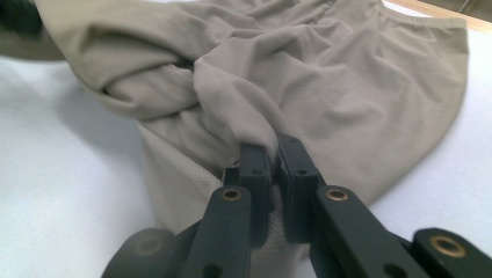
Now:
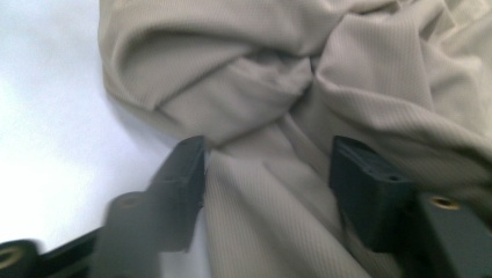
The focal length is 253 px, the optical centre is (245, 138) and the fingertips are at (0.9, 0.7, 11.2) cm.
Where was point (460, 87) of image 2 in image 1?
[314, 82]
